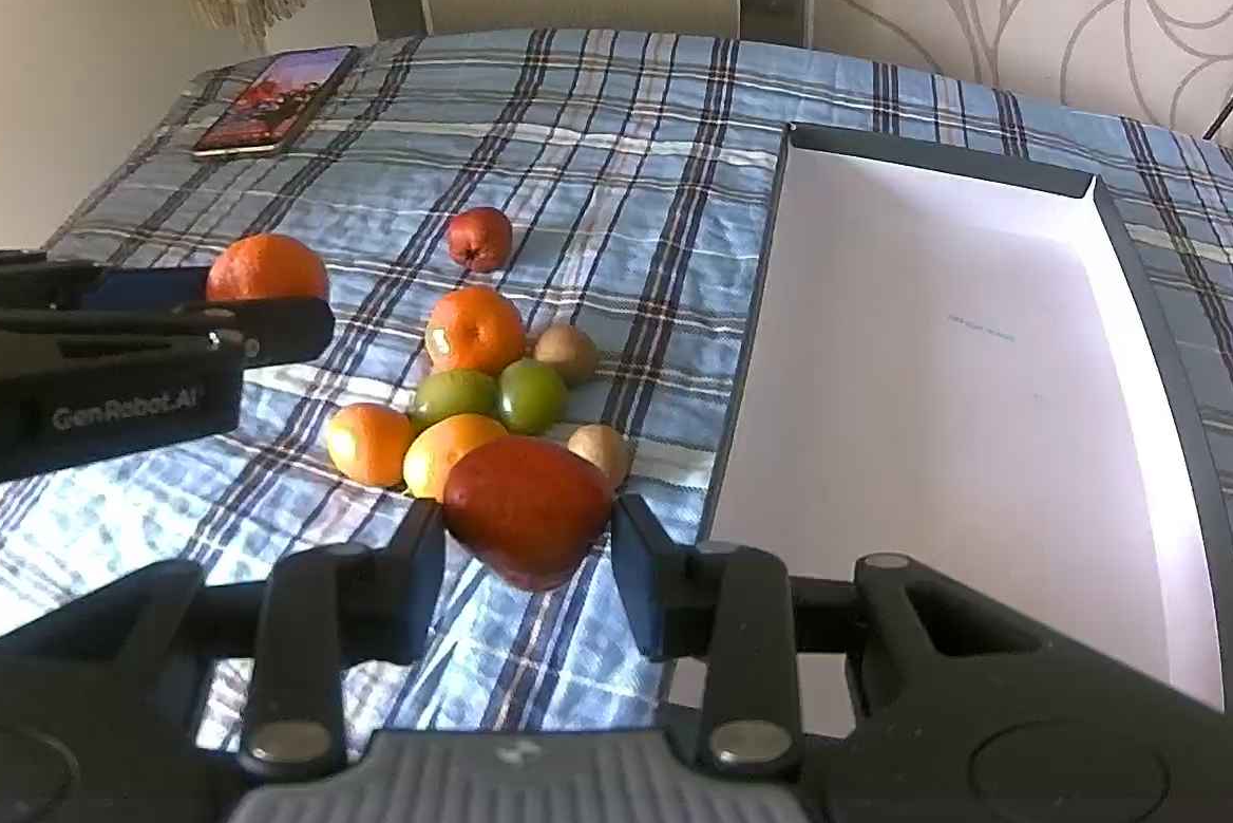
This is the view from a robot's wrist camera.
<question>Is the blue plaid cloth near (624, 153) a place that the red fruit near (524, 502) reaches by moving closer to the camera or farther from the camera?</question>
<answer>Farther.</answer>
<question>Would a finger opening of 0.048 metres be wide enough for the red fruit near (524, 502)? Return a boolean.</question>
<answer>True</answer>
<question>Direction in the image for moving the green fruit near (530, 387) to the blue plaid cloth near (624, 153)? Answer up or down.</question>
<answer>Up.</answer>
